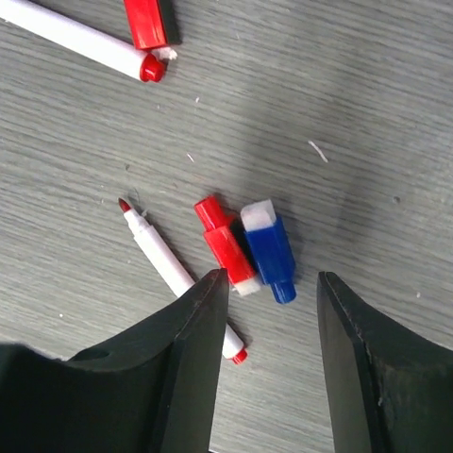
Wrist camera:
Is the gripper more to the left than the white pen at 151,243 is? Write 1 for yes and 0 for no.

0

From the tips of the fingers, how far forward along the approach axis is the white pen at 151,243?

0.8 in

